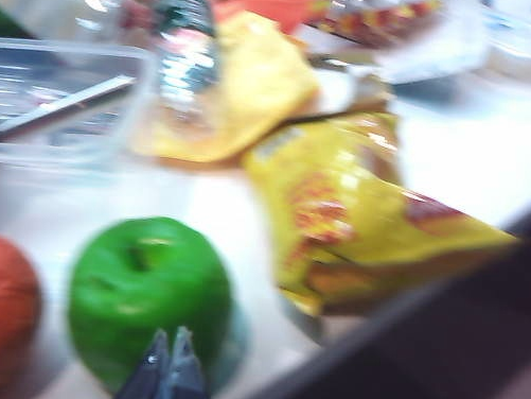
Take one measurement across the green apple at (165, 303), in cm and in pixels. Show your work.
Real size ≈ 7.3 cm
Opposite edges: (67, 309), (233, 299)
Size in pixels = √((233 - 67)² + (309 - 299)²) = 166 px
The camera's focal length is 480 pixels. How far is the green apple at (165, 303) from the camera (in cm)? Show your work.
Depth = focal length · real size / size in pixels = 480 · 7.3 / 166 = 21.1 cm
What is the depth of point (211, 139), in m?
0.38
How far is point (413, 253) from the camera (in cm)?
24.0
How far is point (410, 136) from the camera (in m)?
0.44
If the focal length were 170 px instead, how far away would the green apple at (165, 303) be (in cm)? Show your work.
Depth = focal length · real size / size in pixels = 170 · 7.3 / 166 = 7.5 cm
